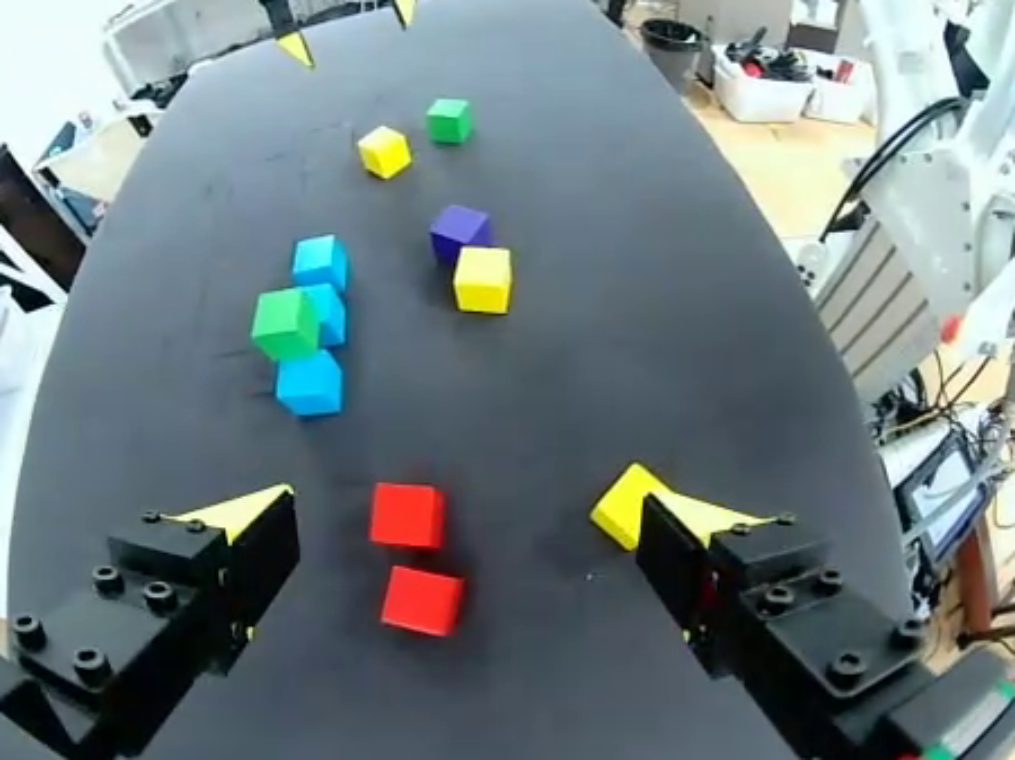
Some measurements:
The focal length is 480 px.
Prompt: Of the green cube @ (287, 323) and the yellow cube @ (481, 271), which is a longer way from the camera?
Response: the yellow cube

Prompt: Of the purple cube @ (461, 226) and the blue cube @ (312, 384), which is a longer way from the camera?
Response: the purple cube

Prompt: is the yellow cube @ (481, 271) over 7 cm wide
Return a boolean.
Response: false

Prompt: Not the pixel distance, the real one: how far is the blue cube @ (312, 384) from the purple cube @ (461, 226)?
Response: 5.5 in

